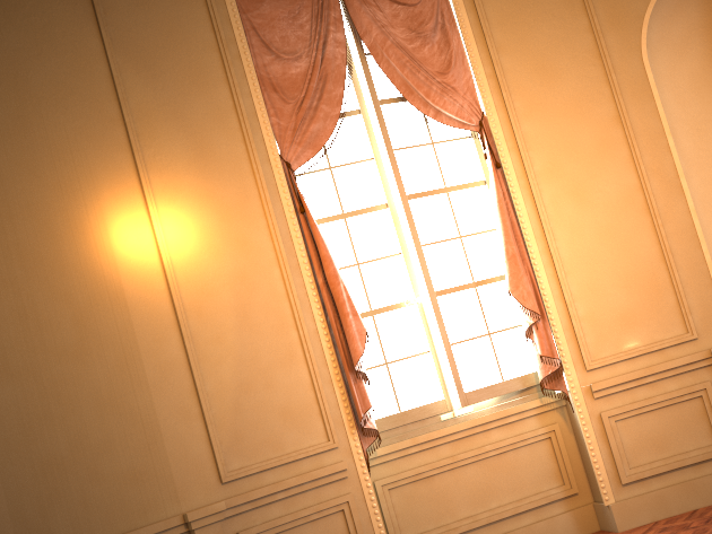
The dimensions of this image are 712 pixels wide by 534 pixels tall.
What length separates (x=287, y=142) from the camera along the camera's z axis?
19.6 ft

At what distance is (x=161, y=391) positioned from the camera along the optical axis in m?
5.26

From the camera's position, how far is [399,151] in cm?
622

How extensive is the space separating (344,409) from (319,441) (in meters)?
0.23

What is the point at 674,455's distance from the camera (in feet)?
19.1

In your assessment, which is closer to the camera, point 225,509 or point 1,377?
point 1,377

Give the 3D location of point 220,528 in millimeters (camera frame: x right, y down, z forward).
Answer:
(-677, 1328, 5177)

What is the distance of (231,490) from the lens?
5.32 meters

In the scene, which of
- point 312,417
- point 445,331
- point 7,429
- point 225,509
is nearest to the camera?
point 7,429

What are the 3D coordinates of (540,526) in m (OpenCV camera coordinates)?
(1.12, 1.58, 5.98)

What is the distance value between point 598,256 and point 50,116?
124 inches

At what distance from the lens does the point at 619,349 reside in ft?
19.4

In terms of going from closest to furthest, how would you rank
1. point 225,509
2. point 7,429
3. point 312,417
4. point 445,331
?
point 7,429 → point 225,509 → point 312,417 → point 445,331

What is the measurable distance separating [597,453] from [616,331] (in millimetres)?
744

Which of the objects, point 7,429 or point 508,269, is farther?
point 508,269

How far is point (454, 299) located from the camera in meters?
6.11

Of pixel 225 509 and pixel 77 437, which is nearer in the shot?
pixel 77 437

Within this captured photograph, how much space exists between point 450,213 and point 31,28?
8.35 feet

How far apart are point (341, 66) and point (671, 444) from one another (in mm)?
3033

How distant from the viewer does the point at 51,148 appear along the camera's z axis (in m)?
5.29

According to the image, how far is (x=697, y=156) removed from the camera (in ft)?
20.1

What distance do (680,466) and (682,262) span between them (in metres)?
1.23

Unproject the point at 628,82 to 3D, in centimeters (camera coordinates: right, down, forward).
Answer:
(167, -114, 603)
